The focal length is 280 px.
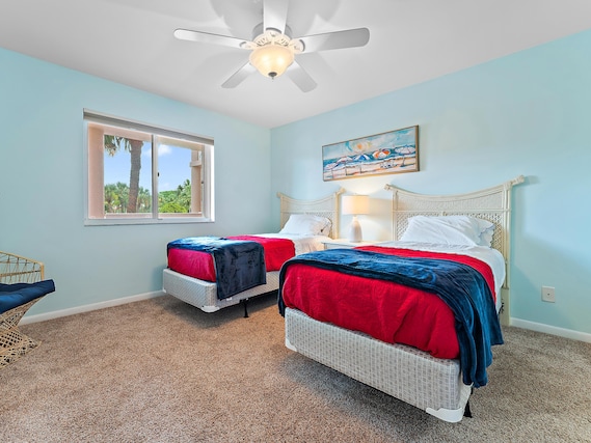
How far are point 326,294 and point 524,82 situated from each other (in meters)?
2.68

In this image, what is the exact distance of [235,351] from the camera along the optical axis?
2.05 meters

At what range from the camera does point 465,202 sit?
2.91 metres

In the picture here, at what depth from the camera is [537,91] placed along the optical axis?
255cm

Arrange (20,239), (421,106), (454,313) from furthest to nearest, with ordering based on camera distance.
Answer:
(421,106) → (20,239) → (454,313)

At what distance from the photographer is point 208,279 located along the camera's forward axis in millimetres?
2531

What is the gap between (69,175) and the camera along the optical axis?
8.84 ft

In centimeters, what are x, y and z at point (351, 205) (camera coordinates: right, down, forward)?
(67, -19, 343)

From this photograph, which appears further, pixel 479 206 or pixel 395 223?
pixel 395 223

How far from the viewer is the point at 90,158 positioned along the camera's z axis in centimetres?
296

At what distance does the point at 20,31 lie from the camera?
2103 mm

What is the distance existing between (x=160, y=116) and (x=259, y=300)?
2572mm

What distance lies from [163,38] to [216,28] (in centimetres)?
49

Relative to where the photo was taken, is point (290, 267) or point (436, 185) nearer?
point (290, 267)

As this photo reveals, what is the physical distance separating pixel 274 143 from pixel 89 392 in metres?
4.04

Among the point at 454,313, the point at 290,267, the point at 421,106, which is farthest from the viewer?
the point at 421,106

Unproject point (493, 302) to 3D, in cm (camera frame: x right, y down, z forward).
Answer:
(112, 46, 165)

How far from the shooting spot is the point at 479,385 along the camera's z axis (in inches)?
49.1

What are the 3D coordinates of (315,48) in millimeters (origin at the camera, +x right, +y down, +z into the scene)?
(134, -1244, 1998)

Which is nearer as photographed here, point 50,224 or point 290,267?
point 290,267

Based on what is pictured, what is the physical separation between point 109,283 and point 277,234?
6.80 feet

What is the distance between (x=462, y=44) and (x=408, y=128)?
915mm

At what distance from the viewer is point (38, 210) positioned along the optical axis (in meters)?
2.50
